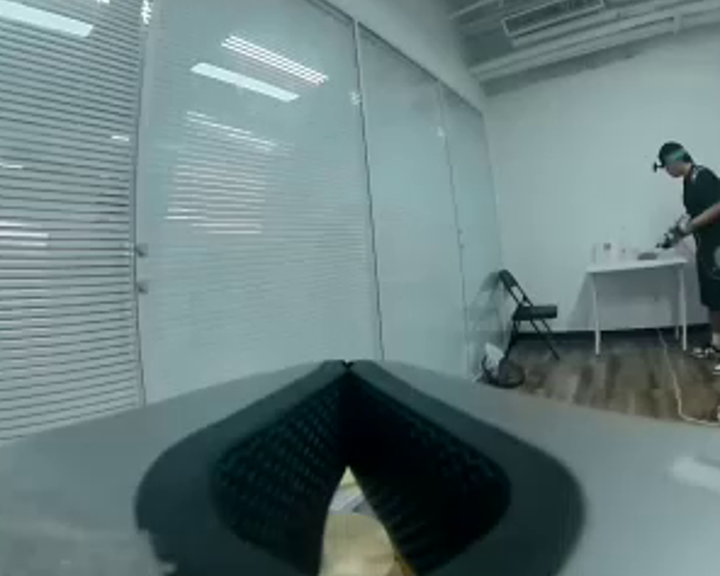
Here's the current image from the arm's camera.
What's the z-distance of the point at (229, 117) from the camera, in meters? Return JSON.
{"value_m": 1.139}
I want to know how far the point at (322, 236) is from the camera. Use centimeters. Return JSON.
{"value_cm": 160.2}
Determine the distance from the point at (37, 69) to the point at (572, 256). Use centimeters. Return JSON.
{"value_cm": 407.7}
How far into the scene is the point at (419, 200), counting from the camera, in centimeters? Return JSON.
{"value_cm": 239.6}
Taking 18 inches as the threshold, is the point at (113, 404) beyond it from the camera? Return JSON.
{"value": true}
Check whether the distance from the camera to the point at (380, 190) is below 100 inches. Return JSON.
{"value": true}
